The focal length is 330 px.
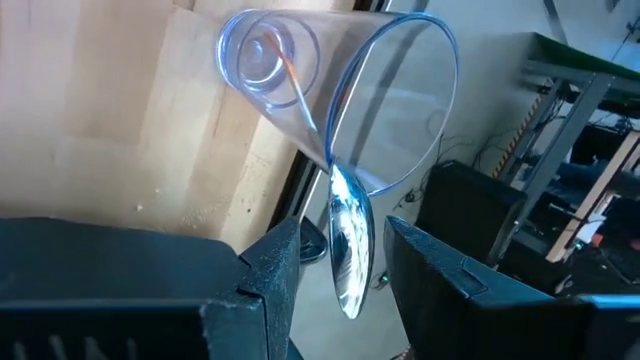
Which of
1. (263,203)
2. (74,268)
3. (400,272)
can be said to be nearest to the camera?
(400,272)

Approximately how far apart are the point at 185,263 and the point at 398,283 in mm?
181

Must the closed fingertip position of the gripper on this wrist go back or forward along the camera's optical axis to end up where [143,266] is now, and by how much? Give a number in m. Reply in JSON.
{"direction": "forward", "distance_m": 0.092}

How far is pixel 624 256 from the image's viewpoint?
2219mm

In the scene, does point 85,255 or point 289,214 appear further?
point 289,214

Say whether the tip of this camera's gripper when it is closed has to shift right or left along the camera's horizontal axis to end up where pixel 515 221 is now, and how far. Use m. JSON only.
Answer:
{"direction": "right", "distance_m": 1.224}

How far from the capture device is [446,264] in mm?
71

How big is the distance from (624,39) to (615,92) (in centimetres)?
158.5

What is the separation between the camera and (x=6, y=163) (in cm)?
18.9

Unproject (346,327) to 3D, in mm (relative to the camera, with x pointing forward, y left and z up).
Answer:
(2630, -206, -1188)

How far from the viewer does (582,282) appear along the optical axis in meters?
2.414

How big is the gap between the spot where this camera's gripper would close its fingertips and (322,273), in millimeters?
2026

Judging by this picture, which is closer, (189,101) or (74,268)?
(74,268)

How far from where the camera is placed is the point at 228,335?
0.043 meters

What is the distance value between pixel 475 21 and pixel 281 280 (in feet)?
7.107

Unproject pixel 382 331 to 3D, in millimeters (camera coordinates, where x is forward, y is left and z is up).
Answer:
(3138, -596, -1458)

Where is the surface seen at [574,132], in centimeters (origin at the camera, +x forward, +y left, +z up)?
(228.6, -180.6, 35.0)

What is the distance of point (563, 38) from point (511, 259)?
186.7cm

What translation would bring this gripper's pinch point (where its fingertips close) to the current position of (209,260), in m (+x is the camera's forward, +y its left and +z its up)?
(0.138, 0.096, -0.042)

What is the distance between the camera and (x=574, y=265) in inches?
95.78

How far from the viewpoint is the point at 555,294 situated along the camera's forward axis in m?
2.499

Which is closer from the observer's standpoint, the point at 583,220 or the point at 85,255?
the point at 85,255

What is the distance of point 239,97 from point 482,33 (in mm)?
2110

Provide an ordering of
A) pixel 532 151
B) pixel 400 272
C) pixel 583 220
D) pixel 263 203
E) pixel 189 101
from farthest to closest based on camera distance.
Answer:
pixel 532 151 > pixel 583 220 > pixel 263 203 > pixel 189 101 > pixel 400 272

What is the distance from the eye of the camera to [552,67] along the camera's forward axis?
7.714 feet

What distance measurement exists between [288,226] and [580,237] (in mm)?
2651

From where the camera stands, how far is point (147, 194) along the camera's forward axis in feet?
0.821
